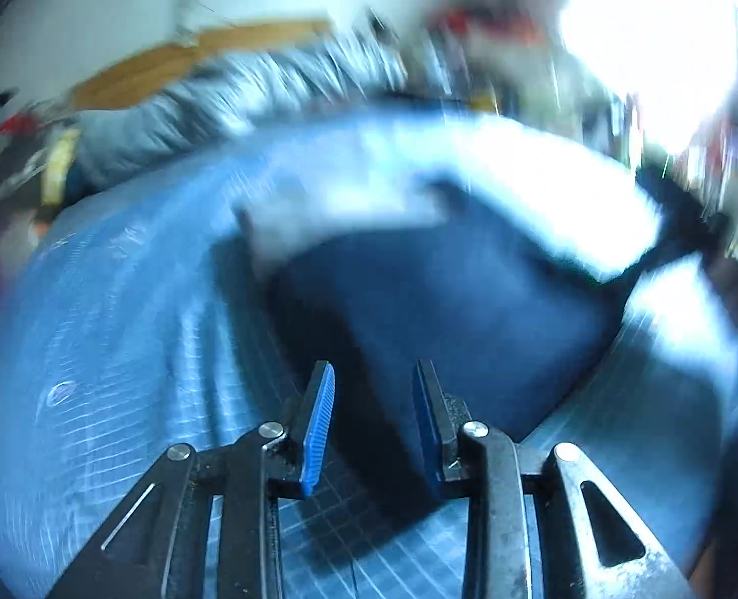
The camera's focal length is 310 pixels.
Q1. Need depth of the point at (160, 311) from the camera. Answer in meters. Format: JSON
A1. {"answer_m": 0.262}

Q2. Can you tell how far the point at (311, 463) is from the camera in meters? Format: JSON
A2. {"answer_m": 0.072}

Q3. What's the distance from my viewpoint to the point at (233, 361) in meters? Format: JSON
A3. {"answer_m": 0.218}

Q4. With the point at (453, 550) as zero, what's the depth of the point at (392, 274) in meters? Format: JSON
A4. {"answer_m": 0.102}

